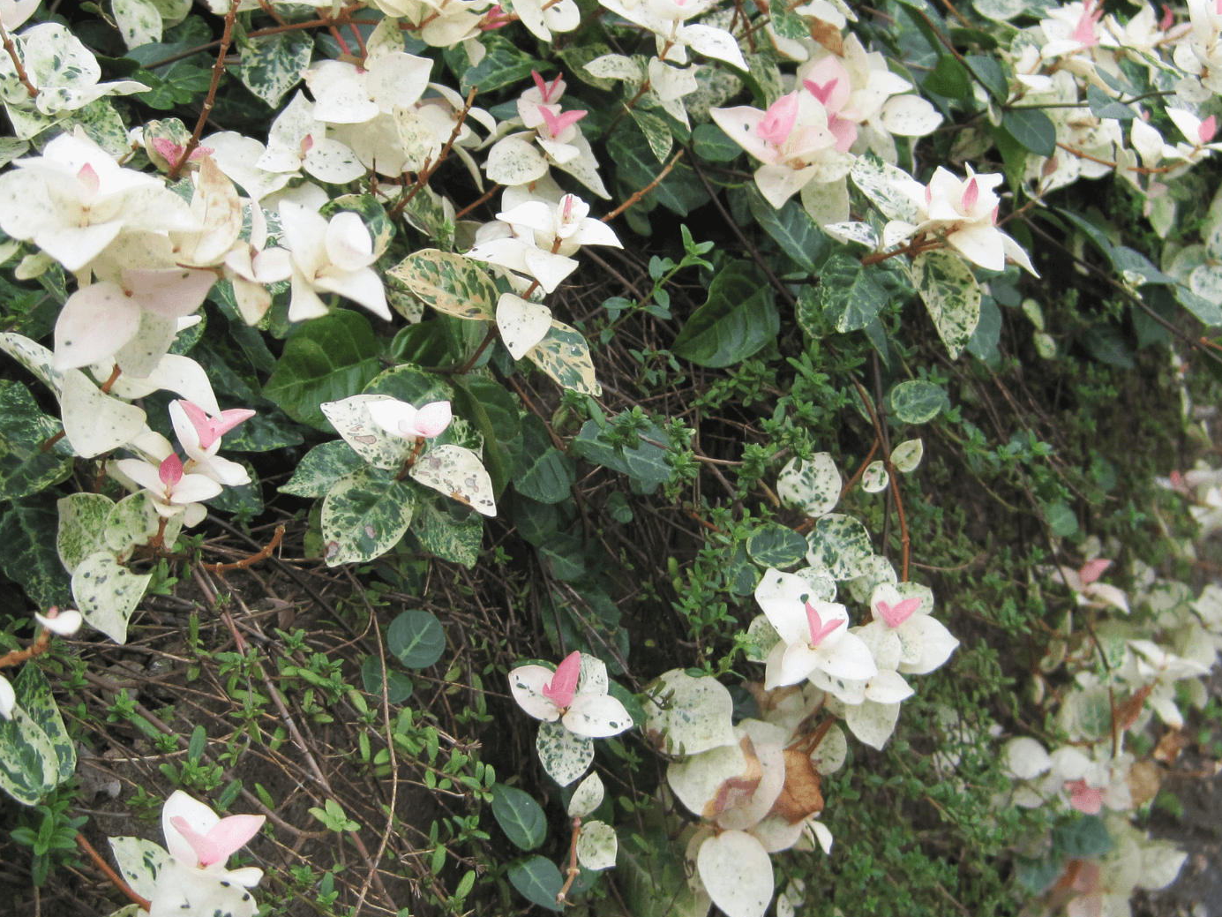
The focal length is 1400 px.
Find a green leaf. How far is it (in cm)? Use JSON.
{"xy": [26, 740], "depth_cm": 43.8}
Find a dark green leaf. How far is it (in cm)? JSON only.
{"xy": [324, 364], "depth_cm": 53.8}
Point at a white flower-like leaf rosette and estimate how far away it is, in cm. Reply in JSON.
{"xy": [178, 901], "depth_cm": 42.1}
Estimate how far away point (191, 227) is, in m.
0.416
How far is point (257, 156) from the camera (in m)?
0.554
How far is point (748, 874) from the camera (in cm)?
60.6
